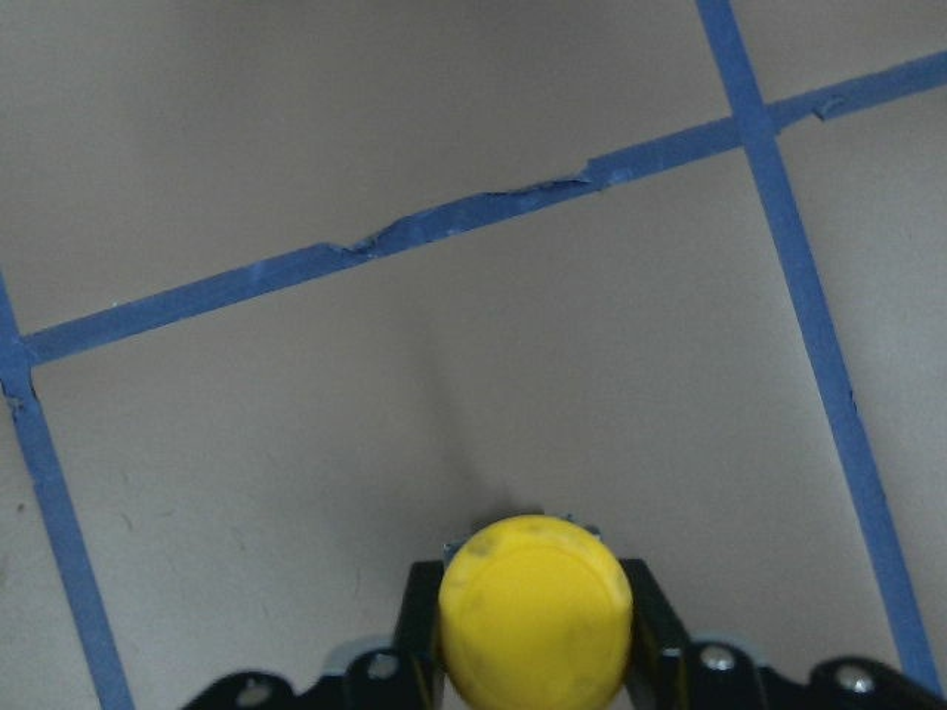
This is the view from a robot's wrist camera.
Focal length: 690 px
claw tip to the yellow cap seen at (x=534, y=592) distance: 23 millimetres.
